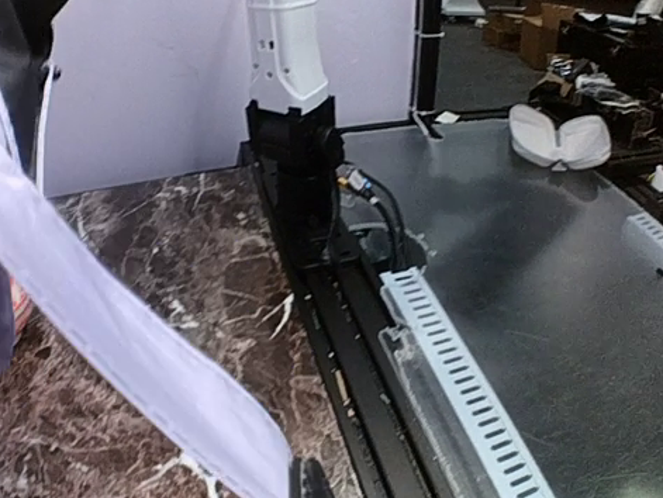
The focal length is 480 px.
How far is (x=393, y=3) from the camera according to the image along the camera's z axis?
646 millimetres

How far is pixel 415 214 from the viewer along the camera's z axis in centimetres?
56.3

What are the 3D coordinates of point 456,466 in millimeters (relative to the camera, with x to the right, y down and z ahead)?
(91, 154, 314)

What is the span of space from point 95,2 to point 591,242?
2.264 ft

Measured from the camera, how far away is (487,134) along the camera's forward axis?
29.51 inches

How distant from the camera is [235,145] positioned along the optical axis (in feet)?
2.312

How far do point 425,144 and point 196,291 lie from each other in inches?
16.75

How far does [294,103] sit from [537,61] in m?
4.001

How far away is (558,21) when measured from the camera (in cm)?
331.8

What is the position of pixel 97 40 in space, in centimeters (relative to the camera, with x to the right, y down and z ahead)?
(-30.7, -27.8, 54.6)

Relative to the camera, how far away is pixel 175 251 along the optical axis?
1.644 ft

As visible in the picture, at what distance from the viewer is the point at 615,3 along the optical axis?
14.991 feet

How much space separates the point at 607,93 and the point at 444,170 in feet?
9.369

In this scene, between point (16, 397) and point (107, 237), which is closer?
point (16, 397)

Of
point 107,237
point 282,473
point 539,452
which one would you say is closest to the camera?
point 282,473

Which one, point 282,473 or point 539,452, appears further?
point 539,452

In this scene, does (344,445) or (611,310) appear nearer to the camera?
(344,445)

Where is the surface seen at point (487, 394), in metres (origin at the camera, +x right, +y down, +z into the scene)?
(0.126, 0.116, 0.363)

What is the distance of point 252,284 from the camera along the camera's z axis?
1.524 feet

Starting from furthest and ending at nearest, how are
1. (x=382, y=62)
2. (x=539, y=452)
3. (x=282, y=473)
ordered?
(x=382, y=62) > (x=539, y=452) > (x=282, y=473)

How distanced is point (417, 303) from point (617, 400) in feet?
0.677

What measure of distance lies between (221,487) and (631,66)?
366.5 centimetres

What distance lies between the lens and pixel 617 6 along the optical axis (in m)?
4.582
